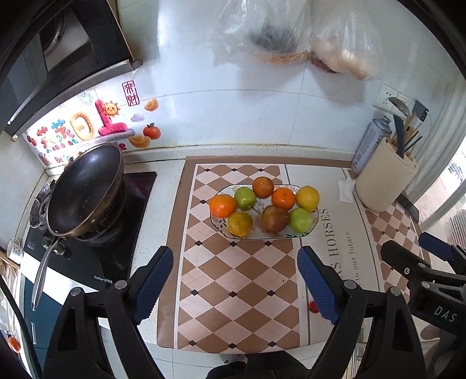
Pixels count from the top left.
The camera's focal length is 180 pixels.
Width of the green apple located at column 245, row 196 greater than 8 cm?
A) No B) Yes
A) No
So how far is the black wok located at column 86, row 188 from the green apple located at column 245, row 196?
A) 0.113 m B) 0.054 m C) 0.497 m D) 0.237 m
C) 0.497 m
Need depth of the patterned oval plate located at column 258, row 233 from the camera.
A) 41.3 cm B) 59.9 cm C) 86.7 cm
A) 41.3 cm
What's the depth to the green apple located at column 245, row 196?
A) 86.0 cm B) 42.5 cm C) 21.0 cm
B) 42.5 cm
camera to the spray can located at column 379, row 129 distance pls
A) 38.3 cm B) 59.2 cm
A) 38.3 cm
